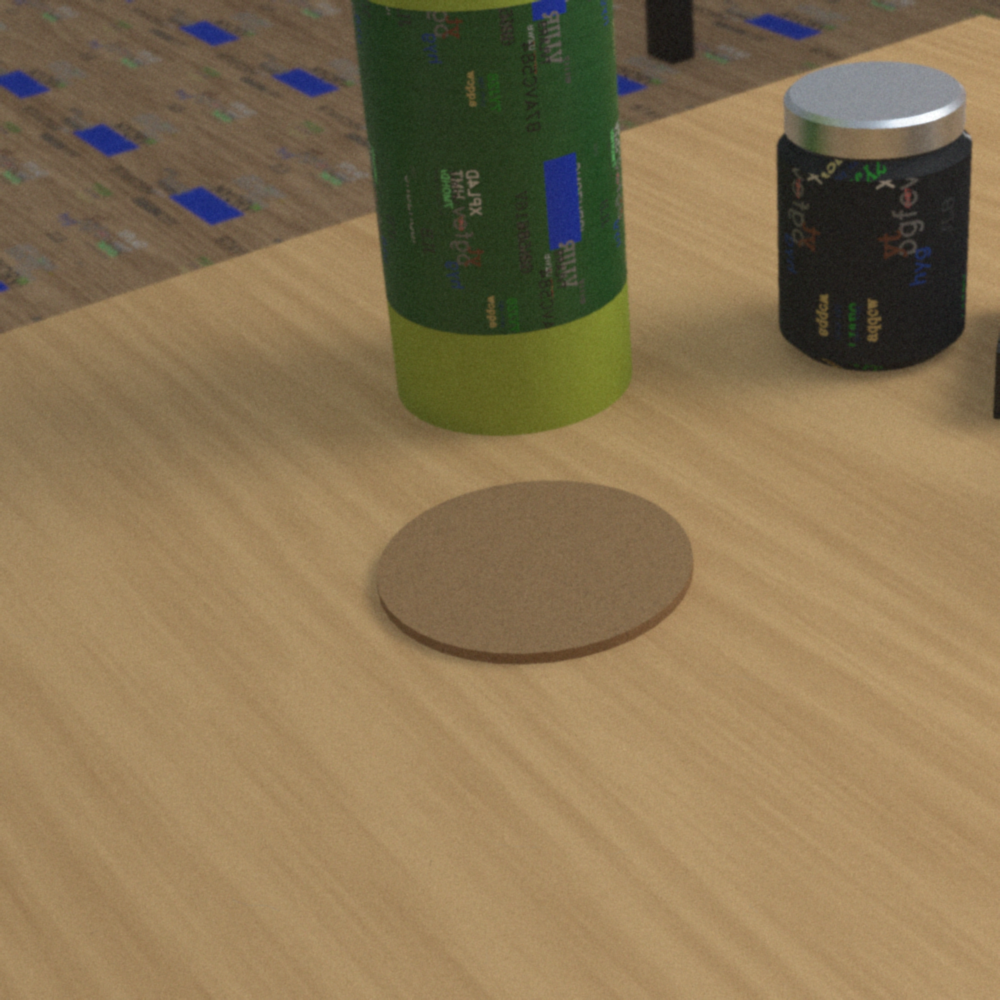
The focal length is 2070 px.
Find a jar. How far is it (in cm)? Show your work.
Position in the image: (873, 215)
Endpoints: (874, 61), (874, 371)
Apparent size = 371 - 61 = 310 px
Physical size: about 11.2 cm
Depth = focal length * physical size / apparent size = 2070 * 11.2 / 310 = 74.8 cm
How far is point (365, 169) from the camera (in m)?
2.86
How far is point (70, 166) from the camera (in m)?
2.96
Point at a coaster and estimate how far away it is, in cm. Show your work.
Position in the image: (535, 572)
Endpoints: (377, 583), (692, 561)
Apparent size = sqrt((692 - 377)^2 + (583 - 561)^2) = 316 px
Physical size: about 9.9 cm
Depth = focal length * physical size / apparent size = 2070 * 9.9 / 316 = 64.9 cm
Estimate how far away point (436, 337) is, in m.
0.73
